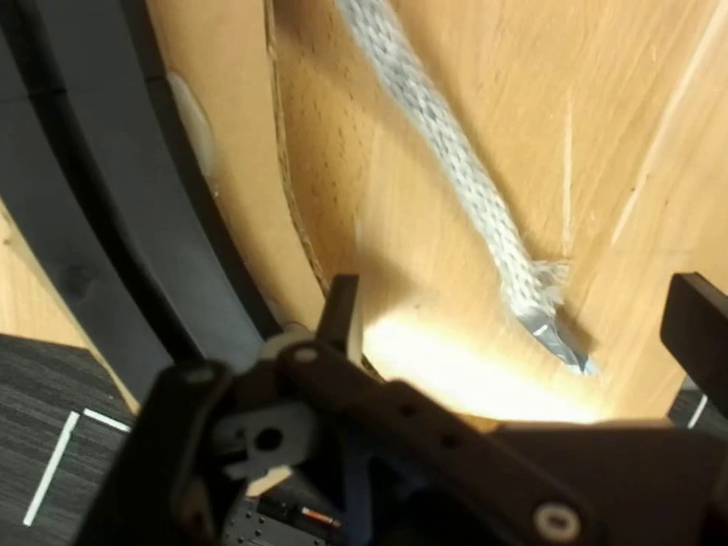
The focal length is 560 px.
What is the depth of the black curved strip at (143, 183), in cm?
19.1
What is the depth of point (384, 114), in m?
0.261
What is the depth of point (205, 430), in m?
0.091
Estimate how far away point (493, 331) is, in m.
0.315
